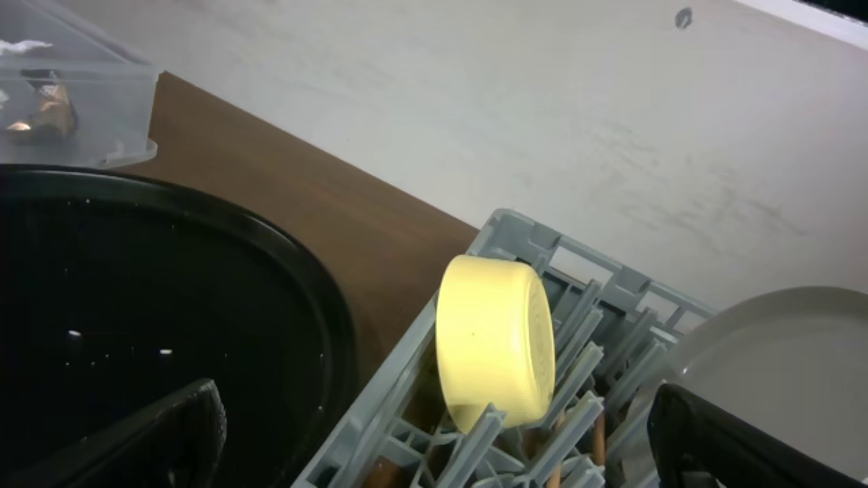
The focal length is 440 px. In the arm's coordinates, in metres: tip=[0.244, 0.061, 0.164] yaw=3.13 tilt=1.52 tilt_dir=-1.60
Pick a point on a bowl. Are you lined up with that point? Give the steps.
Bowl: at (495, 344)
Spot straight below the gripper: below the image
Gap right in the image ≈ 0.063 m
Gap up in the image ≈ 0.121 m
Image right, in the arm's axes = (cos(yaw), sin(yaw)) = (cos(3.13), sin(3.13)) = (-1.000, 0.012)
Image up, in the arm's axes = (-sin(yaw), cos(yaw)) = (-0.012, -1.000)
Move = gap right · image right + gap up · image up = 0.063 · (-1.000, 0.012) + 0.121 · (-0.012, -1.000) = (-0.064, -0.120) m
Target = tip + move = (0.244, 0.061) + (-0.064, -0.120) = (0.180, -0.059) m
Length of the move = √((-0.064)² + (-0.120)²) = 0.136 m
Lined up (within 0.02 m)? 0.136 ≥ 0.02, so no
